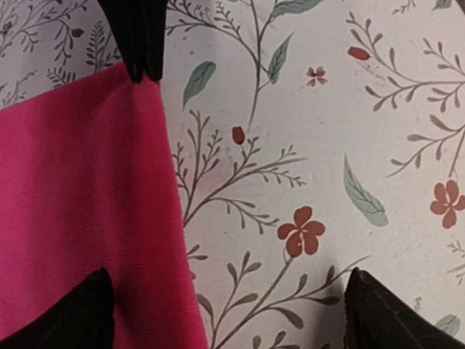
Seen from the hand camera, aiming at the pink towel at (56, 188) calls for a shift up.
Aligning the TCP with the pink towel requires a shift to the left.
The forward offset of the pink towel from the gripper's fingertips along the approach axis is 0.039 m.
